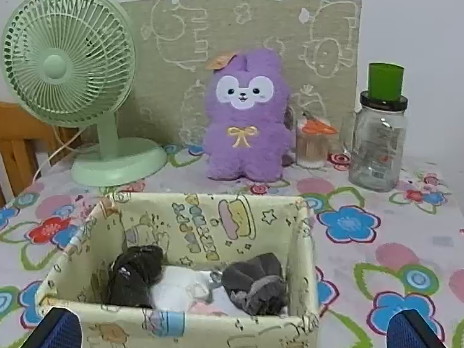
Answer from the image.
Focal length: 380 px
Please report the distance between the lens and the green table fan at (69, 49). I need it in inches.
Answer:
Close to 17.5 inches.
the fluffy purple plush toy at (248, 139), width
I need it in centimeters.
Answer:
Best guess: 12.2 centimeters.
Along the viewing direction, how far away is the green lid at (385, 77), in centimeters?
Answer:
47.8 centimeters from the camera.
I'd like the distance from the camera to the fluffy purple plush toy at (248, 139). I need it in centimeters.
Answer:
I'd estimate 56.7 centimeters.
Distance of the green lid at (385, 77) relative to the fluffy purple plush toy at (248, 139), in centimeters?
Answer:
About 22.3 centimeters.
